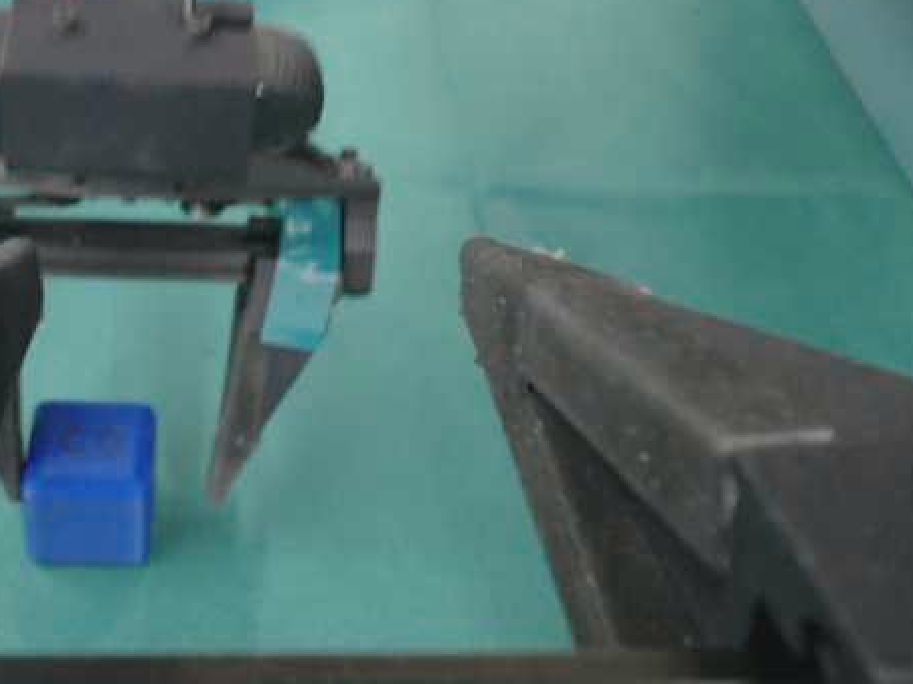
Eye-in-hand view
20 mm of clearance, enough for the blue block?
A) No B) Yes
A)
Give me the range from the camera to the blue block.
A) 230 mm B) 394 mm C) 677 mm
B)
